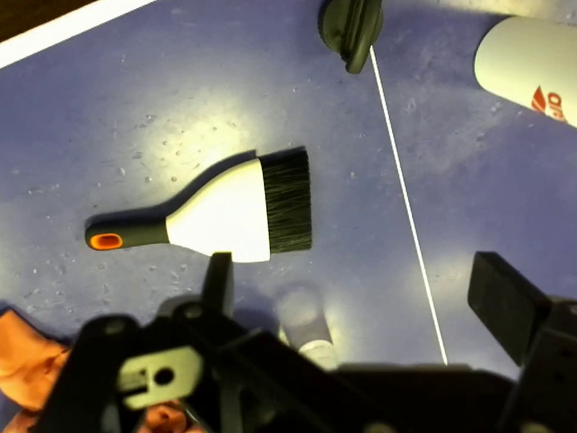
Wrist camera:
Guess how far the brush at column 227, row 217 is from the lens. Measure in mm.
557 mm.
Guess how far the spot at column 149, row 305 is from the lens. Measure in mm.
633 mm.
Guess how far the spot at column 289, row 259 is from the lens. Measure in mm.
651 mm.
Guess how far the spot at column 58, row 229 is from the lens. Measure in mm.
541 mm.
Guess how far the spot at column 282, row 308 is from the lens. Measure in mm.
698 mm.
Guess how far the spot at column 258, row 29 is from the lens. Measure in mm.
484 mm.
